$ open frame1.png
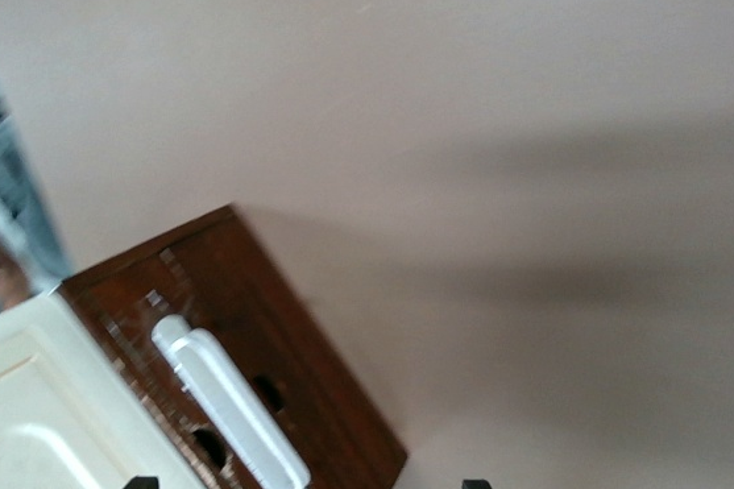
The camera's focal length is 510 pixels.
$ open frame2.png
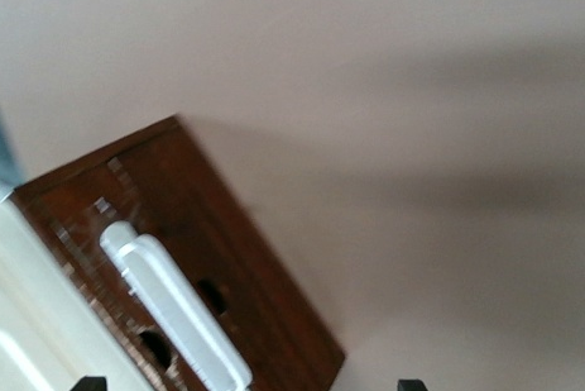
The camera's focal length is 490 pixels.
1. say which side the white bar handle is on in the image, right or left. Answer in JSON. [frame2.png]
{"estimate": "left"}
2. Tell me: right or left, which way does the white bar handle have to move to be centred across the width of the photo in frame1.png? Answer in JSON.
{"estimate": "right"}
